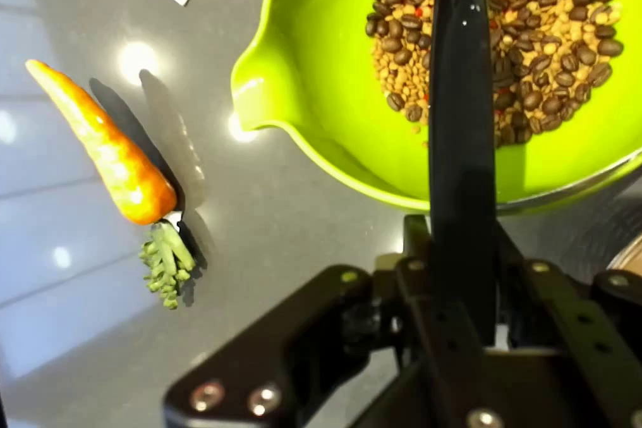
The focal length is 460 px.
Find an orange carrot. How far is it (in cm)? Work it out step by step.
Pixel: (141, 191)
Endpoints: (42, 62), (160, 218)
Span in pixels = √((160 - 42)² + (218 - 62)²) = 196 px
True span ≈ 13.4 cm
Depth = focal length · true span / span in pixels = 460 · 13.4 / 196 = 31.4 cm
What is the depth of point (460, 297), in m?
0.140
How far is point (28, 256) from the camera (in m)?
0.464
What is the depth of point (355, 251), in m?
0.333
